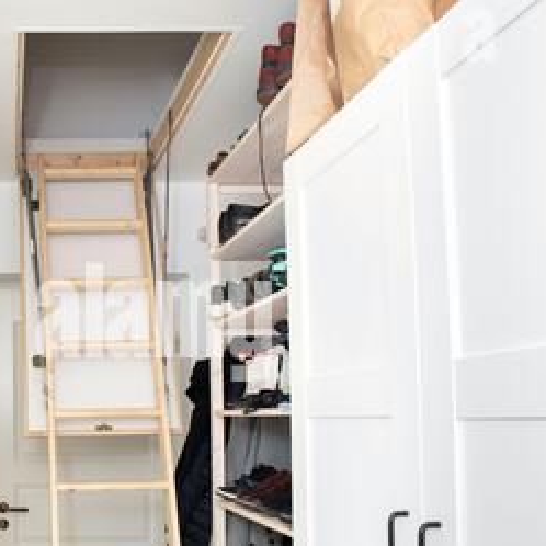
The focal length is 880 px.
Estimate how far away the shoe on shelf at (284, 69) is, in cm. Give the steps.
Edge pixels: (282, 42), (279, 89)
Actual span ~ 12.6 cm
Span in pixels = sqrt((282 - 279)**2 + (89 - 42)**2) = 47 px
Depth = focal length * actual span / span in pixels = 880 * 12.6 / 47 = 235.9 cm
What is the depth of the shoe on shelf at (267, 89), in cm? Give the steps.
Edge pixels: (271, 66), (263, 107)
Actual span ~ 11.4 cm
Span in pixels = sqrt((271 - 263)**2 + (107 - 66)**2) = 42 px
Depth = focal length * actual span / span in pixels = 880 * 11.4 / 42 = 238.9 cm
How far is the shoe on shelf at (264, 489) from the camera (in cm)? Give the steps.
Edge pixels: (243, 489), (291, 489)
Actual span ~ 14.5 cm
Span in pixels = 291 - 243 = 48 px
Depth = focal length * actual span / span in pixels = 880 * 14.5 / 48 = 265.8 cm
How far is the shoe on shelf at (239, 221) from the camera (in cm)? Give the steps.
Edge pixels: (220, 243), (267, 203)
Actual span ~ 20.6 cm
Span in pixels = sqrt((267 - 220)**2 + (243 - 203)**2) = 62 px
Depth = focal length * actual span / span in pixels = 880 * 20.6 / 62 = 292.4 cm
